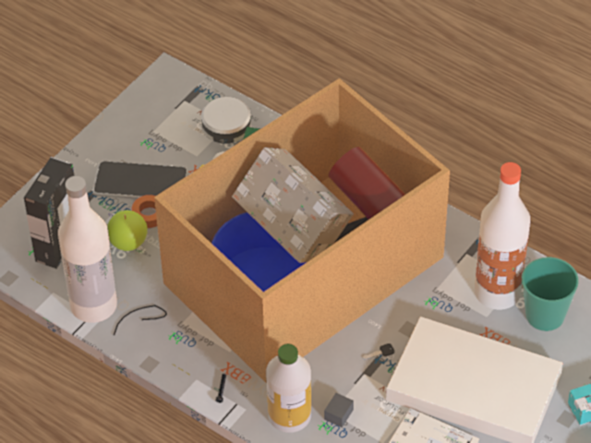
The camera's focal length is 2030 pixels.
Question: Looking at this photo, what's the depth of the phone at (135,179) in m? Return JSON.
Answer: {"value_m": 3.44}

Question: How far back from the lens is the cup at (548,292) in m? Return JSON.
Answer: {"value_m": 3.26}

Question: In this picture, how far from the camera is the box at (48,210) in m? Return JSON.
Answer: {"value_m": 3.21}

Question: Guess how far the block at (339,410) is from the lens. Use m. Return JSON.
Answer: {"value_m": 3.11}

